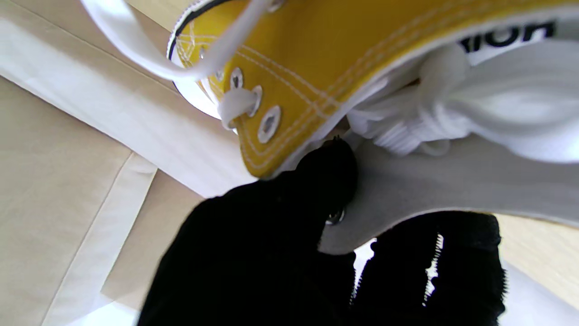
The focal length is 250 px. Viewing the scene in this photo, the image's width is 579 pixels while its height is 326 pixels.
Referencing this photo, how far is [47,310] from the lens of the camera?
0.823 feet

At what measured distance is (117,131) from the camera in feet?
0.935

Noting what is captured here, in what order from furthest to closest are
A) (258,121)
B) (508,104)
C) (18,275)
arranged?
1. (18,275)
2. (258,121)
3. (508,104)

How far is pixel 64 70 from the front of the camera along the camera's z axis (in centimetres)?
27.4

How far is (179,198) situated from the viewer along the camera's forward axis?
12.01 inches

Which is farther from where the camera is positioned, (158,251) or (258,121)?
(158,251)

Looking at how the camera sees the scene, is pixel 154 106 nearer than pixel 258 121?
No

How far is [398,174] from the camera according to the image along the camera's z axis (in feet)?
0.264

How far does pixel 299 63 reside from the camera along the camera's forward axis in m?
0.065

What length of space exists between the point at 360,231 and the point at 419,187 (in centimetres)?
2.7

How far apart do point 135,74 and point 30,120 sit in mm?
126

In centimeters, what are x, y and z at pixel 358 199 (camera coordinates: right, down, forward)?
(2.4, 1.2, 9.2)

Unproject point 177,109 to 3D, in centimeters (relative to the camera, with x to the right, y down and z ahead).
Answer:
(-13.9, -6.9, 29.9)

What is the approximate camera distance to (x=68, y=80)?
27.5 centimetres

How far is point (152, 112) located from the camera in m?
0.291

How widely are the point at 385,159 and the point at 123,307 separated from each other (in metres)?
0.334

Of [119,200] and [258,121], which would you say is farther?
[119,200]

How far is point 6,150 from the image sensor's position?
263 mm

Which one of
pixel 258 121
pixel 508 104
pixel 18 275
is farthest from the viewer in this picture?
pixel 18 275

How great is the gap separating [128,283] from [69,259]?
0.210 ft

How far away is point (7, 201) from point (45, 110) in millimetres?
105

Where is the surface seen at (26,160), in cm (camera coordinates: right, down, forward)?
(-29.3, -0.7, 26.7)

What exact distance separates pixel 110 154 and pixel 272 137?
30.1cm
